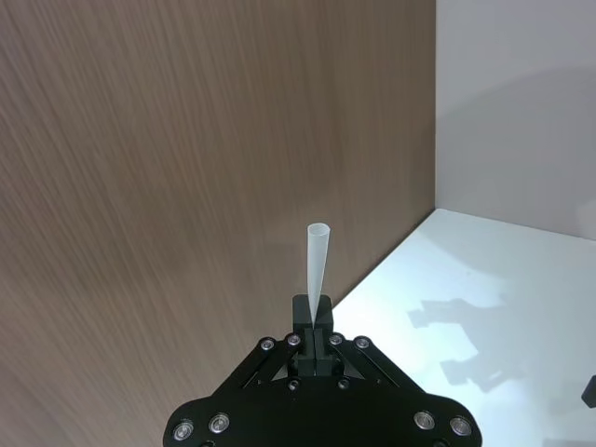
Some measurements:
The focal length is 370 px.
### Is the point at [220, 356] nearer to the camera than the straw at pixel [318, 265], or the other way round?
straw at pixel [318, 265]

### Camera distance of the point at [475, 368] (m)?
0.435

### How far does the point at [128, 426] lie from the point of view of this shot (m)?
0.350

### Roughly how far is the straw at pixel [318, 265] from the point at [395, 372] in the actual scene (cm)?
5.3

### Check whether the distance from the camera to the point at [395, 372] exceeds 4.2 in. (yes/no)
Yes.

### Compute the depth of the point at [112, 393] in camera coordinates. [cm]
32.9

